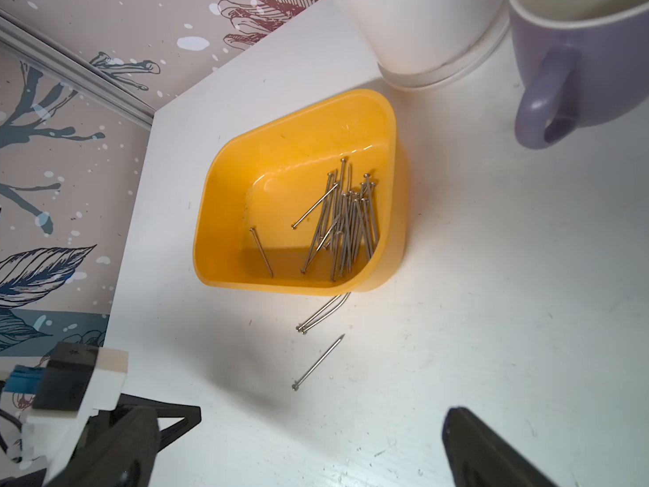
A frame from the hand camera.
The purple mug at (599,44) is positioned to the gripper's right.
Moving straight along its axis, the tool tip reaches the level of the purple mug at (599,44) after 9.6 cm.
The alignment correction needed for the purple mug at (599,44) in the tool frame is 13.3 cm right and 10.6 cm up.
